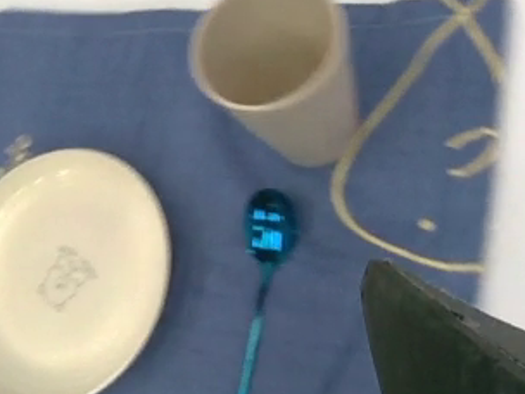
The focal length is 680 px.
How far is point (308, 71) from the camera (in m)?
0.457
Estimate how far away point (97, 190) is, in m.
0.533
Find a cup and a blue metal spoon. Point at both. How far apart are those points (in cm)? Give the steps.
Cup: pixel (270, 57), depth ≈ 44.5 cm
Blue metal spoon: pixel (270, 213), depth ≈ 45.6 cm
Offset in the image plane ≈ 10.3 cm
Depth offset = 45.6 - 44.5 = 1.1 cm
Total distance = √(offset in the image plane² + depth offset²) = √(10.3² + 1.1²) = 10.4 cm
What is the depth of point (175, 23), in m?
0.561
